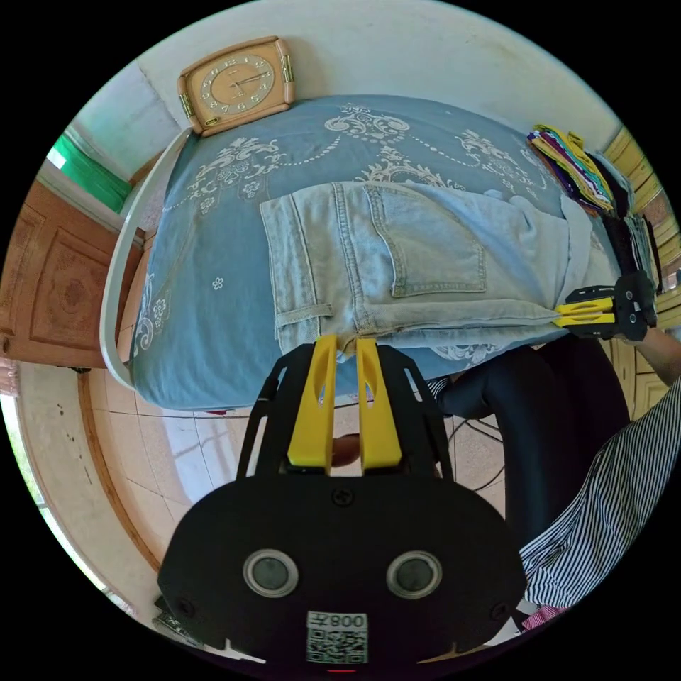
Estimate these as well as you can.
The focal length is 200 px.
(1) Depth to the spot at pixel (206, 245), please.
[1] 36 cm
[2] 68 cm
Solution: [1] 36 cm
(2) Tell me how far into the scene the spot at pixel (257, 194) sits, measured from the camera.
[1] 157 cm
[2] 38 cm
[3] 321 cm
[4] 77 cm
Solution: [2] 38 cm
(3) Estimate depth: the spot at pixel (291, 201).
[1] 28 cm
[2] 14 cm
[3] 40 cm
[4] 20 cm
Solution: [1] 28 cm
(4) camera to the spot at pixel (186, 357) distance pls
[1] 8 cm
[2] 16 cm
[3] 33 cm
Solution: [3] 33 cm
